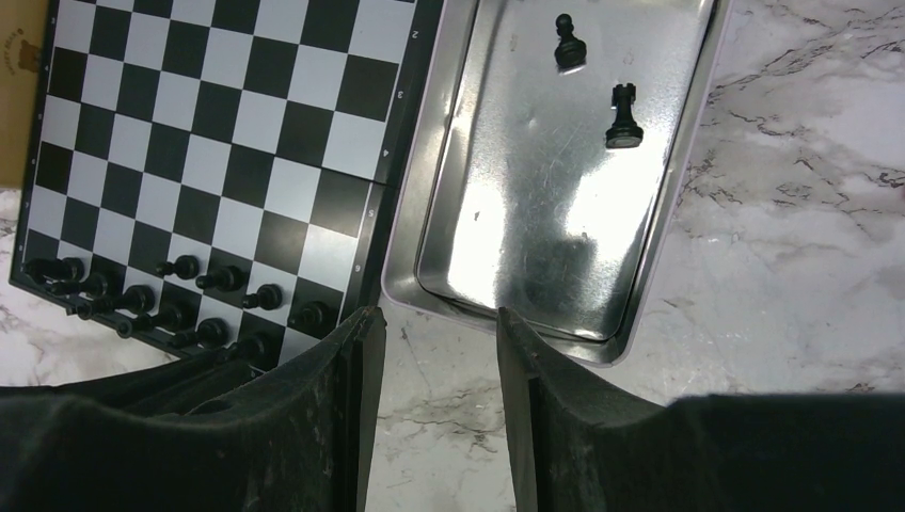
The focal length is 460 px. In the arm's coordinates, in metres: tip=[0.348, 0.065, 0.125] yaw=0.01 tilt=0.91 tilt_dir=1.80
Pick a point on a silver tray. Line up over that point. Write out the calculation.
Silver tray: at (533, 213)
Spot straight below the gripper: (500, 293)
Gap right in the image: about 0.018 m
Gap up in the image: about 0.043 m
Image right, in the arm's axes = (cos(yaw), sin(yaw)) = (cos(0.01), sin(0.01)) = (1.000, 0.010)
Image up, in the arm's axes = (-sin(yaw), cos(yaw)) = (-0.010, 1.000)
Move = gap right * image right + gap up * image up = 0.018 * (1.000, 0.010) + 0.043 * (-0.010, 1.000) = (0.018, 0.043) m
New position = tip + move = (0.348, 0.065) + (0.018, 0.043) = (0.366, 0.108) m
Distance to move = sqrt(0.018^2 + 0.043^2) = 0.047 m
Lined up before the move (within 0.02 m)? 0.047 >= 0.02, so no
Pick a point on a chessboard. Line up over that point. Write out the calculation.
Chessboard: at (227, 107)
Spot straight below the gripper: (500, 293)
Gap right in the image: about -0.159 m
Gap up in the image: about 0.113 m
Image right, in the arm's axes = (cos(yaw), sin(yaw)) = (cos(0.01), sin(0.01)) = (1.000, 0.010)
Image up, in the arm's axes = (-sin(yaw), cos(yaw)) = (-0.010, 1.000)
Move = gap right * image right + gap up * image up = -0.159 * (1.000, 0.010) + 0.113 * (-0.010, 1.000) = (-0.160, 0.111) m
New position = tip + move = (0.348, 0.065) + (-0.160, 0.111) = (0.188, 0.176) m
Distance to move = sqrt((-0.160)^2 + 0.111^2) = 0.195 m
Lined up before the move (within 0.02 m)? 0.195 >= 0.02, so no
